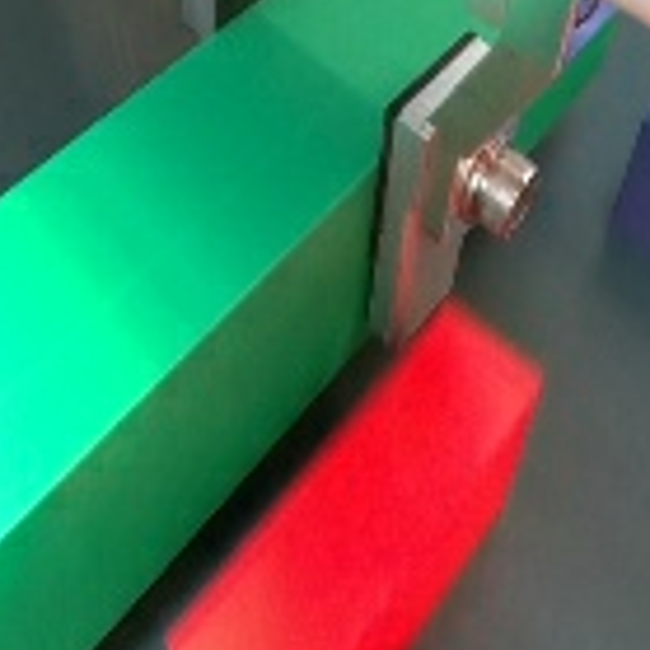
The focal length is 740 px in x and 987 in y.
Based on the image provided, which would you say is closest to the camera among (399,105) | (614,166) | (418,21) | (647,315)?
(399,105)

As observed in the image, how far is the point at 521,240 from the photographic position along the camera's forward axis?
0.18m

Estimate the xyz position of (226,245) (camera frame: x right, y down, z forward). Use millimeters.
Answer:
(-16, -10, 122)

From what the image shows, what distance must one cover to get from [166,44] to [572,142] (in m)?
0.11

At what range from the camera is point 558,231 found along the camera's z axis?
7.37 inches

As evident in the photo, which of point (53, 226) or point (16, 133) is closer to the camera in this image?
point (53, 226)

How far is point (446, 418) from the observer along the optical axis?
0.12m

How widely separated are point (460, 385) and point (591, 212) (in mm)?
85

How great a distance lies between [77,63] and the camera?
17.3 cm

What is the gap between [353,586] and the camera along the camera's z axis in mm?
107

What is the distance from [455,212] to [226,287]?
0.04m

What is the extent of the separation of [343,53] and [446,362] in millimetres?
52

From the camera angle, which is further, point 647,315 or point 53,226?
point 647,315

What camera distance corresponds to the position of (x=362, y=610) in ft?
0.34

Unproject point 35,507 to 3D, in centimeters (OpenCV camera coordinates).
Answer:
(-4.0, 1.9, 9.8)

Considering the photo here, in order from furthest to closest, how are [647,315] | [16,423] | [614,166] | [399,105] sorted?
1. [614,166]
2. [647,315]
3. [399,105]
4. [16,423]

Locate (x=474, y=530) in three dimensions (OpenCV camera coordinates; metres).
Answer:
(0.027, 0.028, 0.135)

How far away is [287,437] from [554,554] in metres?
0.06

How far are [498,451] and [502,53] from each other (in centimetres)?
4.9

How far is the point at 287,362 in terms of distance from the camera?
0.14 meters

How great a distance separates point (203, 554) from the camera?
140 mm

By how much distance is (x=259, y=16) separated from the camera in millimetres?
151
